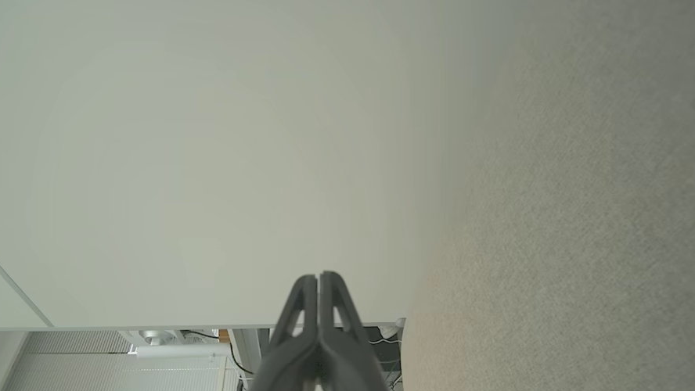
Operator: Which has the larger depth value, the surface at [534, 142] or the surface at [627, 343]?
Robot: the surface at [534, 142]
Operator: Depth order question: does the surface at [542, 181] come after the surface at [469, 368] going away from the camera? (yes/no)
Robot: no
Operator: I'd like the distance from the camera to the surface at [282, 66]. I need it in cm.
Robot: 59.7 cm
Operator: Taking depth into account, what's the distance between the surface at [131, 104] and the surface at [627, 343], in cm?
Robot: 66.4 cm
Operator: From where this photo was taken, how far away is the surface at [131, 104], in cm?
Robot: 59.6 cm
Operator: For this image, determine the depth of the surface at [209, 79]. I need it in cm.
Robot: 59.4 cm
